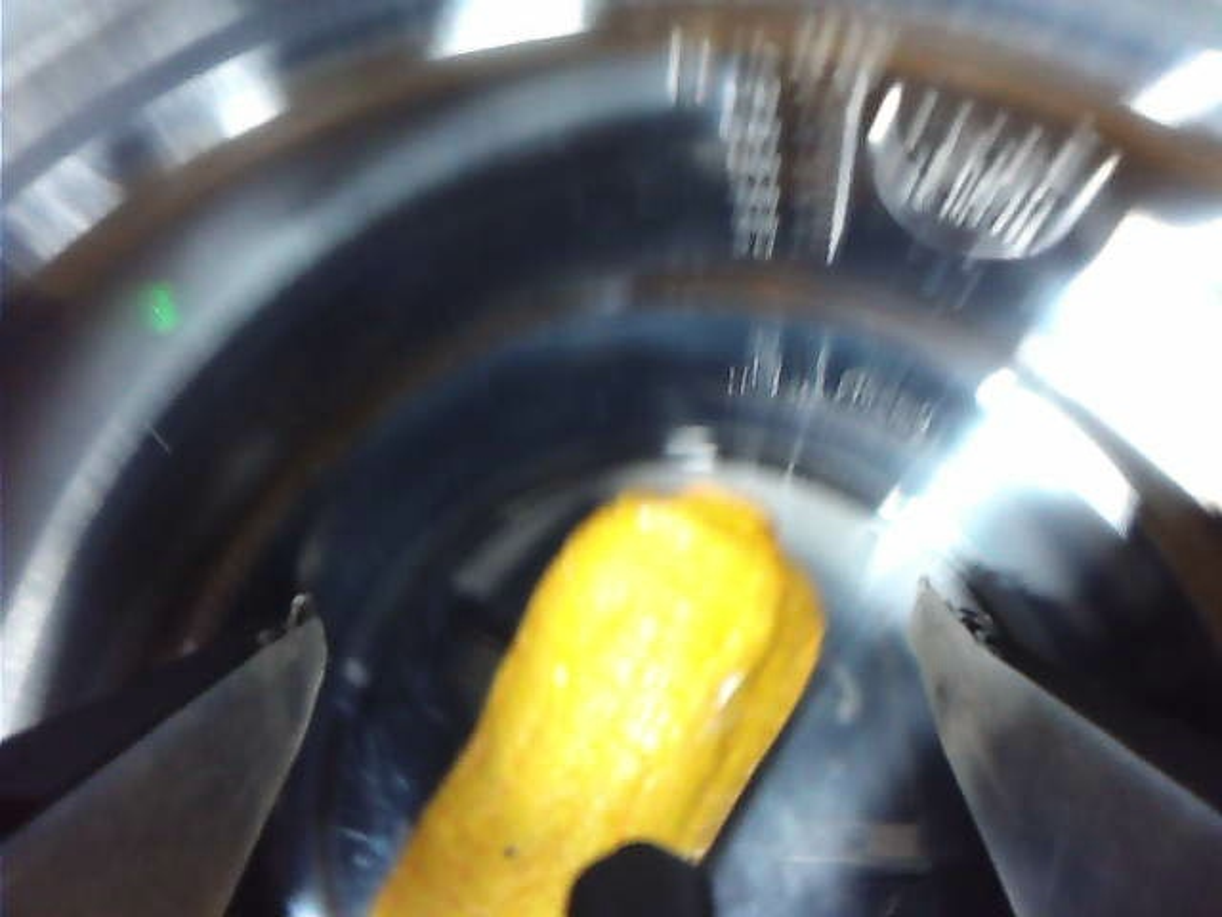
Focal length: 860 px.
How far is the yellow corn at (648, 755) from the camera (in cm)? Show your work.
Physical span ≈ 3.9 cm
Edges: (495, 676), (736, 801)
Apparent span = √((736 − 495)² + (801 − 676)²) = 271 px
Depth = focal length × physical span ÷ apparent span = 860 × 3.9 ÷ 271 = 12.4 cm
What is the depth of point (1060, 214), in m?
0.12
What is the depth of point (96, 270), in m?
0.12
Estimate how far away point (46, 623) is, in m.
0.12
